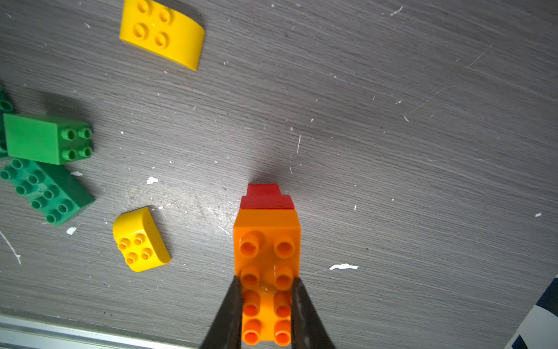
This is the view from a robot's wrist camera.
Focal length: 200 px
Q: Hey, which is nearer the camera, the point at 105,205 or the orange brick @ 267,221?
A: The orange brick @ 267,221 is closest.
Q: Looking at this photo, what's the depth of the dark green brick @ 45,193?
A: Close to 17.0 centimeters.
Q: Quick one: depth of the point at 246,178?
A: I'd estimate 19.7 centimeters.
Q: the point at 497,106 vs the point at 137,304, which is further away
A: I'd go with the point at 137,304.
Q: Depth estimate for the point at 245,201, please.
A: 11.0 centimeters.
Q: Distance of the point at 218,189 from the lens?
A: The point at 218,189 sits about 19.9 centimeters away.
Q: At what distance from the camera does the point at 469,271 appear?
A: It's about 23.0 centimeters away.
